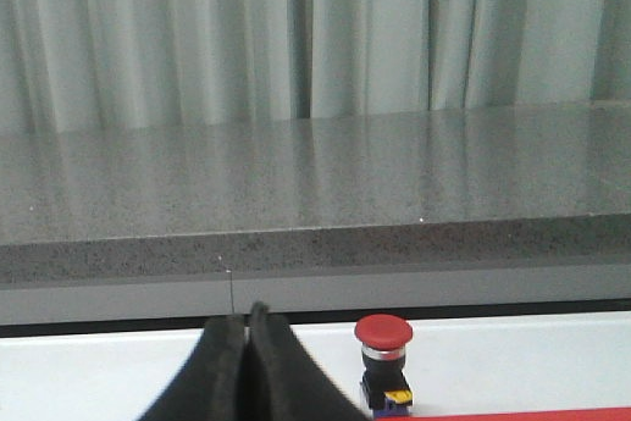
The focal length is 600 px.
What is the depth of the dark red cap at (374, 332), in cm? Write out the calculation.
Physical size ≈ 3.6 cm
Edge pixels: (355, 332), (411, 332)
Apparent size = 411 - 355 = 56 px
Depth = focal length · physical size / apparent size = 600 · 3.6 / 56 = 38.6 cm
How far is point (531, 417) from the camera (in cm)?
37.3
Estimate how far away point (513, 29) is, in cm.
108.2
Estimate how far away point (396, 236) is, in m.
0.533
